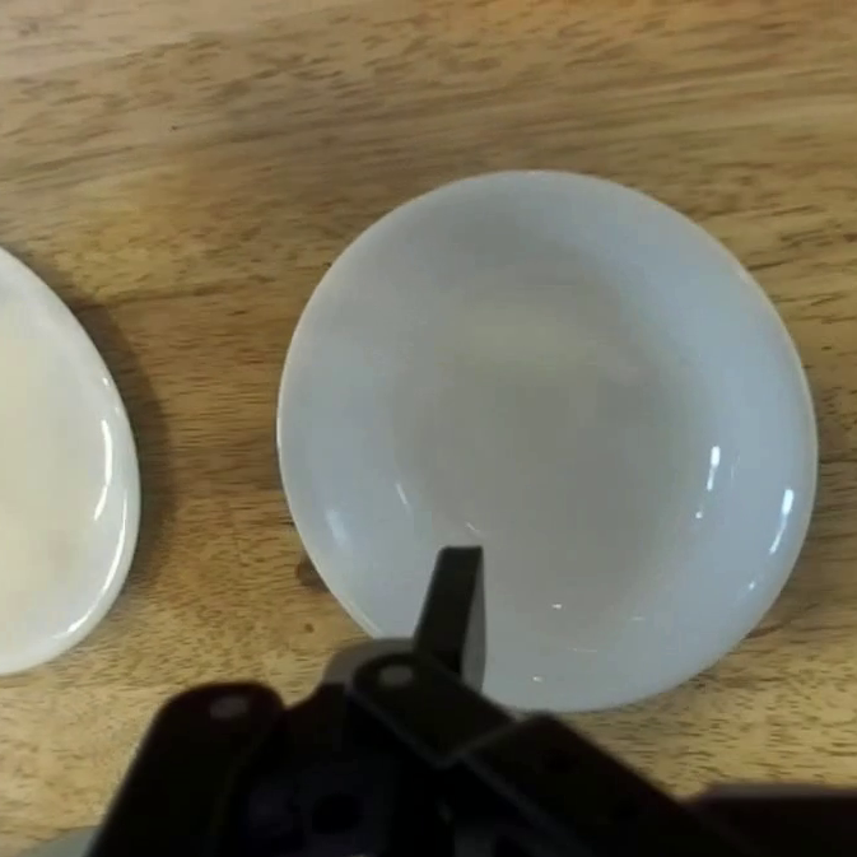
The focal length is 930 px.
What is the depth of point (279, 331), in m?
0.274
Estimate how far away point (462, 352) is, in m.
0.250
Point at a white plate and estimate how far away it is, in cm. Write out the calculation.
Pixel: (548, 396)
Opposite edges: (307, 308), (792, 564)
Size in the image = √((792 − 307)² + (564 − 308)²) = 548 px
Physical size ≈ 13.6 cm
Depth = focal length × physical size ÷ size in the image = 930 × 13.6 ÷ 548 = 23.1 cm
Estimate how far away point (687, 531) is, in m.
0.246
